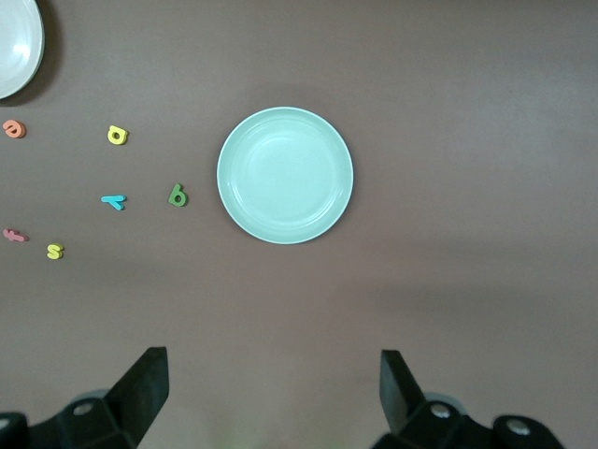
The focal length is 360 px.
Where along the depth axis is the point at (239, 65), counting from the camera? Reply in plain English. The range from the camera to the point at (239, 65) is 52.0 centimetres.
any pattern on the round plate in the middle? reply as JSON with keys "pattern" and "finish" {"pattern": "plain with concentric rings", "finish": "glossy"}
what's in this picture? A top-down view of a grey-brown surface with a mint plate, part of a whitish plate at the corner, a few colorful toy letters and two black gripper parts at the bottom edge.
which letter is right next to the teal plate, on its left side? The green letter b is just left of the teal plate.
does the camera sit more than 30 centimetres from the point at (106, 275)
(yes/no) Yes.
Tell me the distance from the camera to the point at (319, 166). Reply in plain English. The point at (319, 166) lies at roughly 54.0 centimetres from the camera.
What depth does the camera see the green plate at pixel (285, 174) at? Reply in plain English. The estimated depth of the green plate at pixel (285, 174) from the camera is 54.6 centimetres.
